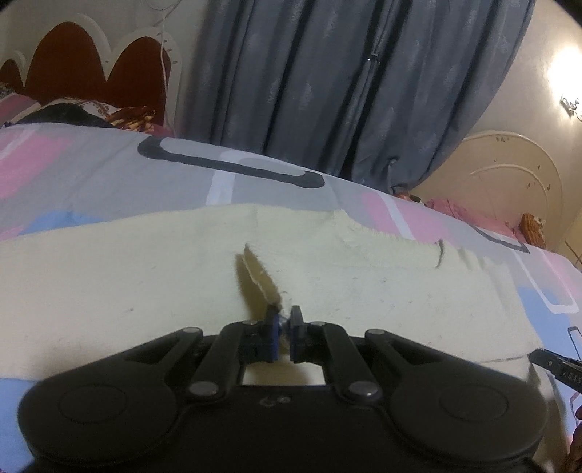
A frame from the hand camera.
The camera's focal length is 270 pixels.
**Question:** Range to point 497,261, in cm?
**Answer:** 35.1 cm

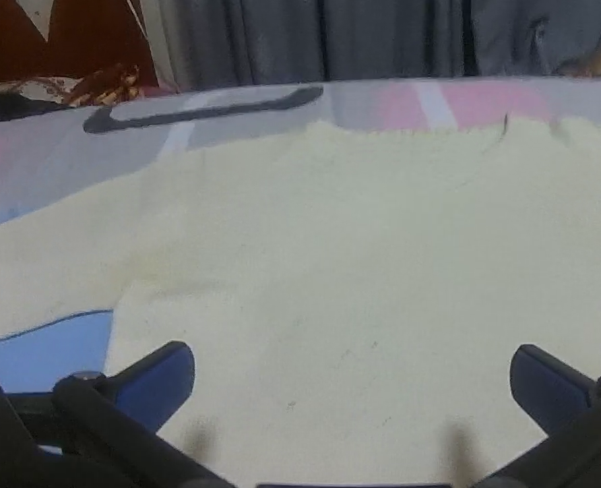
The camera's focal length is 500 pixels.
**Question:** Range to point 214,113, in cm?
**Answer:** 45.4 cm

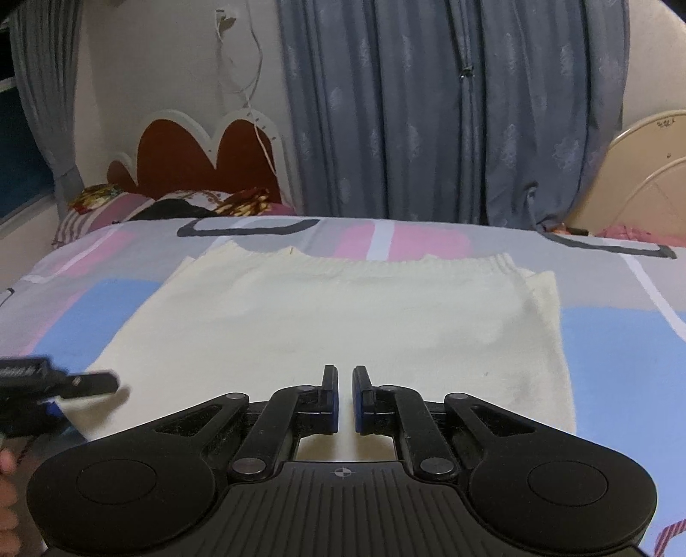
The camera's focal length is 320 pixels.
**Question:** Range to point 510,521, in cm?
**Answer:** 3.7 cm

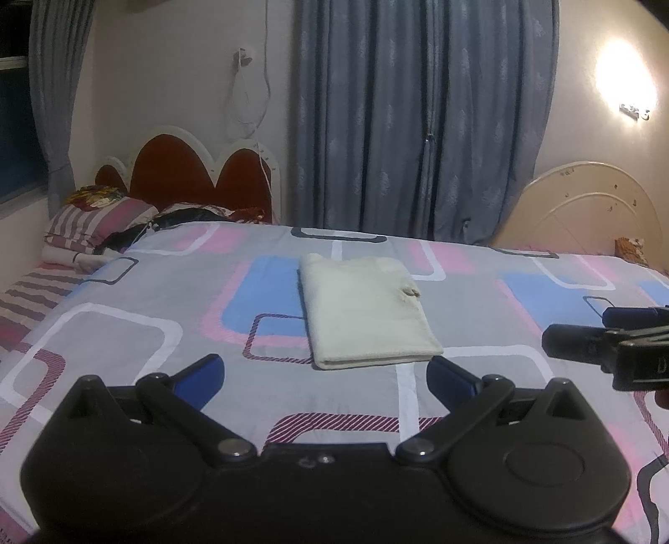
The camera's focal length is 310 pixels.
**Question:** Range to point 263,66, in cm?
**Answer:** 134.7 cm

